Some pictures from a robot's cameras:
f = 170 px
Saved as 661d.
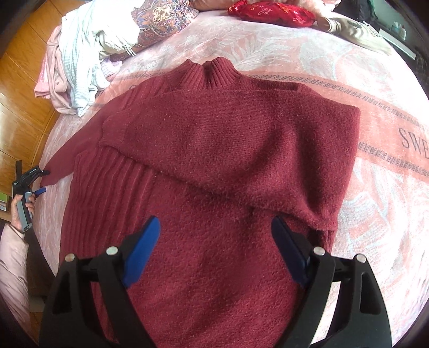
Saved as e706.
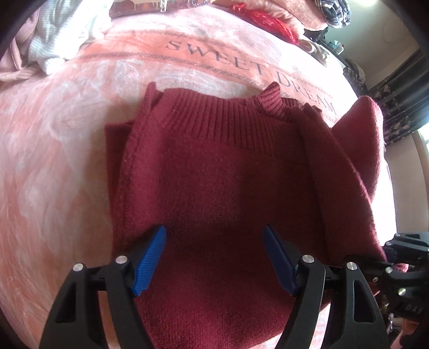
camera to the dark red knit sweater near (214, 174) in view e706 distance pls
13 centimetres
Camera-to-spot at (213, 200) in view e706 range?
13 centimetres
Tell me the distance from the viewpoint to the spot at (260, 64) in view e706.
26 centimetres
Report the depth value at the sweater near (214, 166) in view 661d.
19 centimetres
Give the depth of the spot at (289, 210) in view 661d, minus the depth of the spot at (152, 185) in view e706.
3 centimetres
